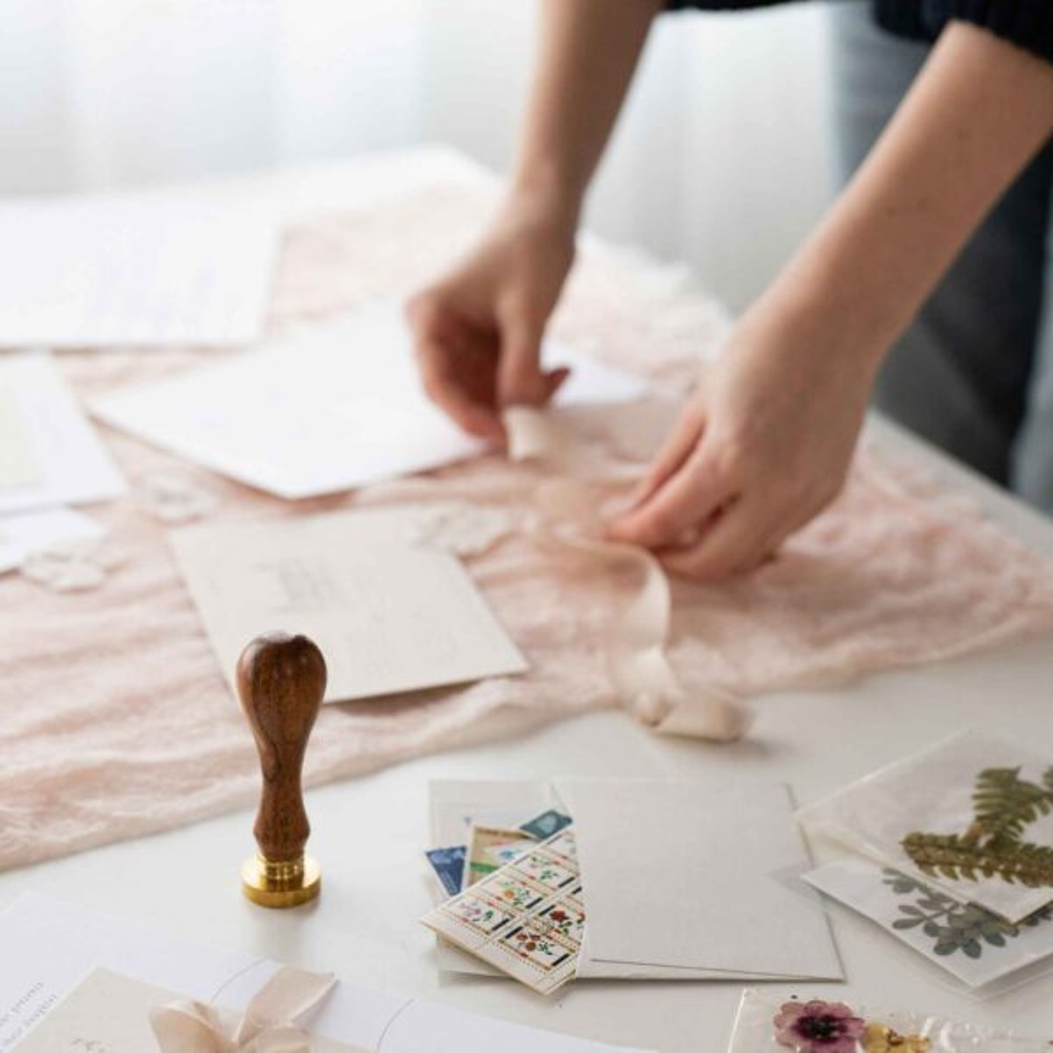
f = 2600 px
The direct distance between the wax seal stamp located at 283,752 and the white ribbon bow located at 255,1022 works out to 9.4 centimetres.
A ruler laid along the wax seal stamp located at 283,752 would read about 8.7 centimetres.
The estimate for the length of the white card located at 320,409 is 25.1 centimetres.
